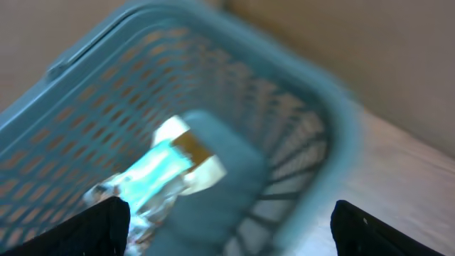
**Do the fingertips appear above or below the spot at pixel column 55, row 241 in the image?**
above

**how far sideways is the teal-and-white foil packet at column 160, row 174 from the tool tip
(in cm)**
left by 11.6 cm

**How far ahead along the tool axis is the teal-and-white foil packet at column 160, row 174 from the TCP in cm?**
24.9 cm

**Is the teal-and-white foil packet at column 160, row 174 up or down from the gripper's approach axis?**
down

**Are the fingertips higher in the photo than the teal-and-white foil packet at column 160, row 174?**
no

